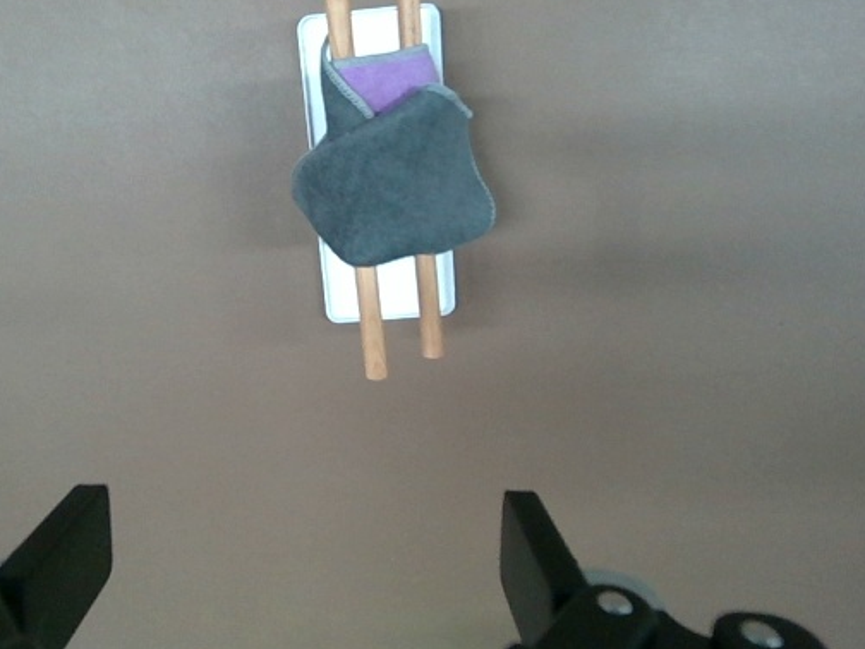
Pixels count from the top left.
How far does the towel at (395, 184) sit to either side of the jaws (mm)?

For the towel at (395, 184): 37mm to the right.

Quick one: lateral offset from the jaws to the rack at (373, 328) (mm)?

Looks like 24mm to the right.

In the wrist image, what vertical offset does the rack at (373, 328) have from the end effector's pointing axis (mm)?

About 6mm up.

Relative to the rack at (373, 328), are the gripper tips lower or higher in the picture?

In the picture, the gripper tips appear lower than the rack at (373, 328).

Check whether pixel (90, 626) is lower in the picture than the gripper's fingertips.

Yes.

